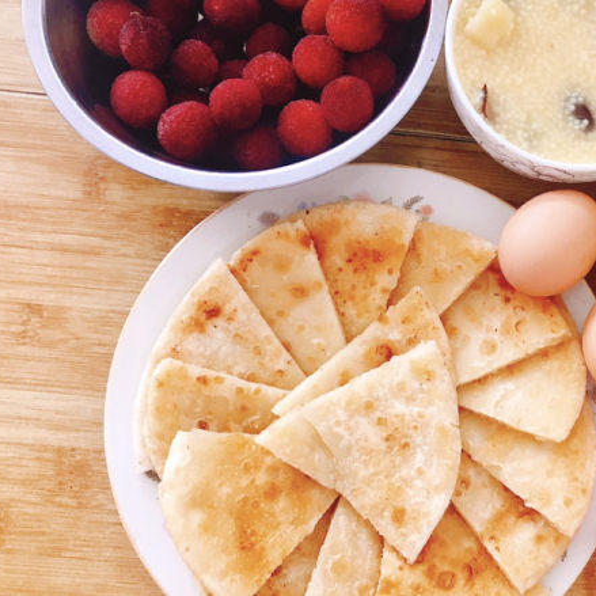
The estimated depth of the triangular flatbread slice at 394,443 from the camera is five hundred twenty-nine millimetres.
